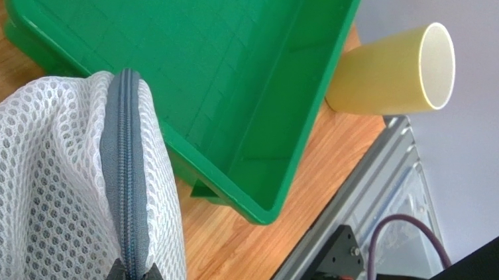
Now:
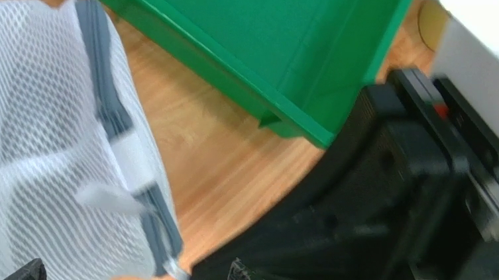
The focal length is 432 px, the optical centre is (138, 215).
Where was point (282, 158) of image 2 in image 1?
[210, 222]
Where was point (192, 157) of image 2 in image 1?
hidden
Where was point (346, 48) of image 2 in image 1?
[271, 113]
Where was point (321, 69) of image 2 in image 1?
[246, 130]
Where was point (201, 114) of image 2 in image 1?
hidden
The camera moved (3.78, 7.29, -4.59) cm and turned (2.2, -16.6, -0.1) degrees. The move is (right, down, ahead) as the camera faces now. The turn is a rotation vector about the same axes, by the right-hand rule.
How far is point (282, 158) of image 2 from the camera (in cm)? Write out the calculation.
Match in image 1: (210, 222)
Lens distortion: small
With the camera's turn undone = (210, 222) rotated by (-2.2, 16.6, 0.1) degrees = (349, 240)
Disparity in y = 240 - 158 = 82 px
Pixels from centre = 240 - 215 = 25 px
Depth = (focal length * move down - pixels from centre * move ahead) / disparity = (432 * 7.29 - 25 * (-4.59)) / 82 = (3149.28 - (-114.75)) / 82 = 3264.03 / 82 = 39.8 cm
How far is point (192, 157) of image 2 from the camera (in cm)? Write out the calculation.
Match in image 1: hidden, so can't triangulate
Estimated depth ~ 36.3 cm
